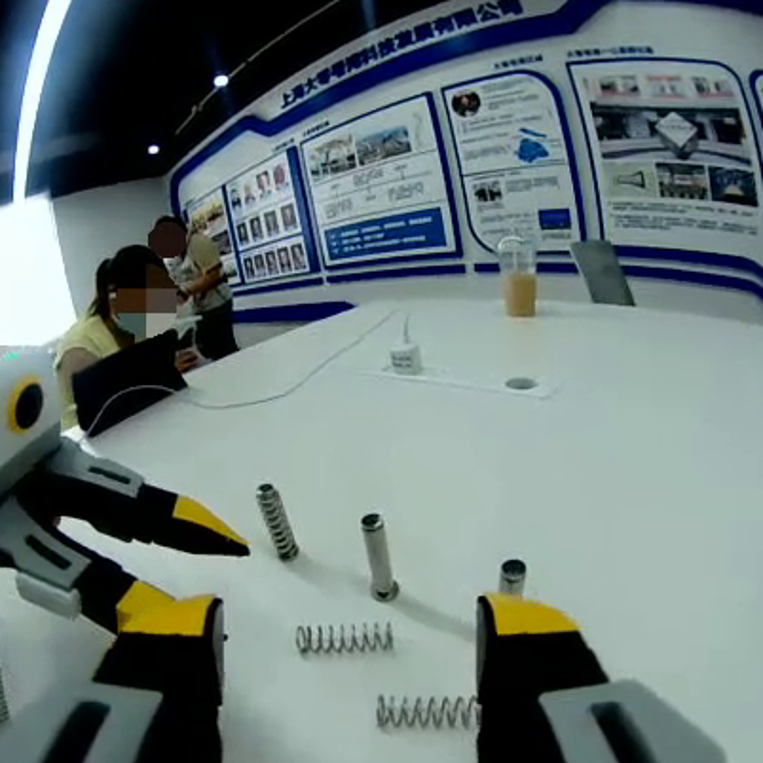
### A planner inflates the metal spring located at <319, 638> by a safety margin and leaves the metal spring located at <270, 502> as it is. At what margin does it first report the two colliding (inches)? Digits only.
3

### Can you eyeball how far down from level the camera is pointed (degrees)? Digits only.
19

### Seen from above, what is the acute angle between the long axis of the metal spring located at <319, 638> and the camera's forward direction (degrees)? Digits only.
88

